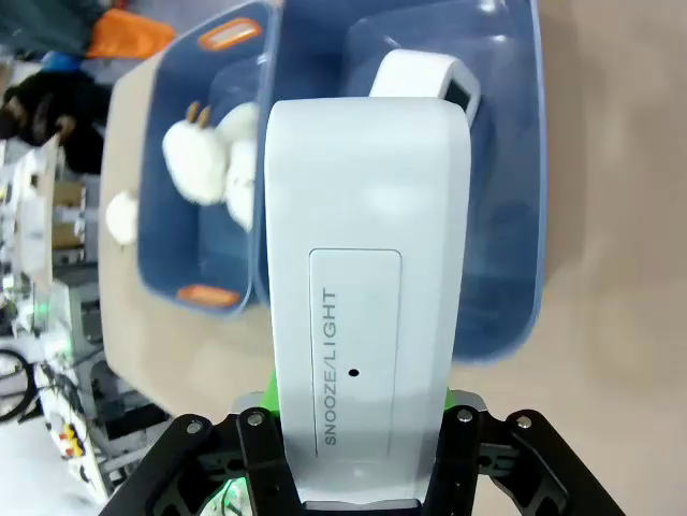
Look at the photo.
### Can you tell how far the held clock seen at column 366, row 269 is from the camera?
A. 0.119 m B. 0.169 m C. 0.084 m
C. 0.084 m

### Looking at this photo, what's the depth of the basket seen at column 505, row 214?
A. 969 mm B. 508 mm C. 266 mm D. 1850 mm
C. 266 mm

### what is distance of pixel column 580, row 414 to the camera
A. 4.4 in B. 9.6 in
B. 9.6 in

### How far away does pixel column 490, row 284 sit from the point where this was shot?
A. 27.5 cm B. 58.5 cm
A. 27.5 cm

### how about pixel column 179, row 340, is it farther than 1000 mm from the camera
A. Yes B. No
B. No

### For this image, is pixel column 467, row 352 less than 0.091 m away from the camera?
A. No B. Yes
A. No

